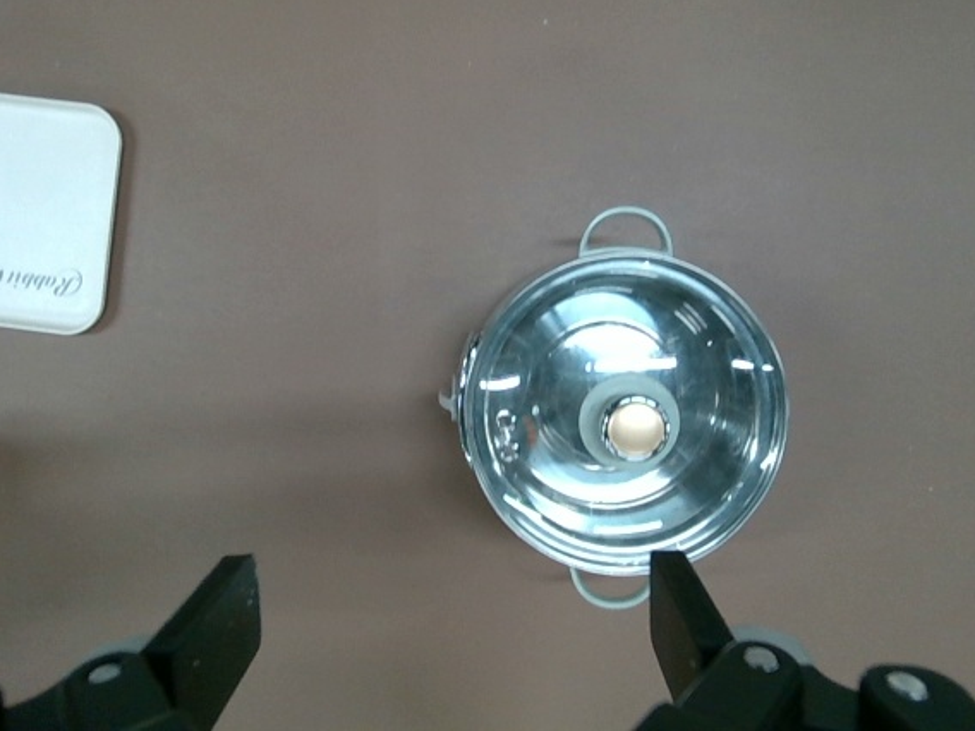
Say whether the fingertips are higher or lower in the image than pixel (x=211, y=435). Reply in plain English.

In the image, the fingertips appear lower than pixel (x=211, y=435).

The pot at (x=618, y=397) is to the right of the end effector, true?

Yes

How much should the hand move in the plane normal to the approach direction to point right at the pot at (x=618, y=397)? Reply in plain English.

The sideways and vertical offset from the gripper's axis to the pot at (x=618, y=397) is 96 millimetres to the right and 26 millimetres down.

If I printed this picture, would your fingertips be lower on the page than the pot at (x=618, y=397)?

Yes.

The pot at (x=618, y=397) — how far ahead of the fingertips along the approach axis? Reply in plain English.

To be level with the pot at (x=618, y=397), the gripper must still advance 291 millimetres.

